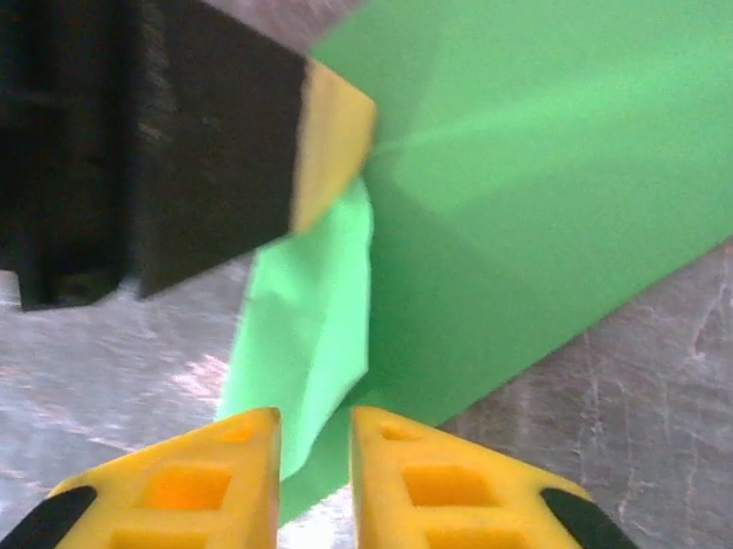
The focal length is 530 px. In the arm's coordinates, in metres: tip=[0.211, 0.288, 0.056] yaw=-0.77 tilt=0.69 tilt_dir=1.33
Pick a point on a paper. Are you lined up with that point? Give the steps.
Paper: at (525, 145)
Going straight down, the gripper lands at: (383, 393)
Offset right in the image ~ 0.036 m
Offset up in the image ~ 0.060 m
Image right, in the arm's axes = (cos(yaw), sin(yaw)) = (cos(-0.77), sin(-0.77)) = (0.718, -0.696)
Image up, in the arm's axes = (-sin(yaw), cos(yaw)) = (0.696, 0.718)
Move = offset right * image right + offset up * image up = 0.036 * (0.718, -0.696) + 0.060 * (0.696, 0.718) = (0.068, 0.018) m
New position = tip + move = (0.211, 0.288) + (0.068, 0.018) = (0.279, 0.306) m
Distance to move = sqrt(0.068**2 + 0.018**2) = 0.070 m
Lined up (within 0.02 m)? 0.070 >= 0.02, so no
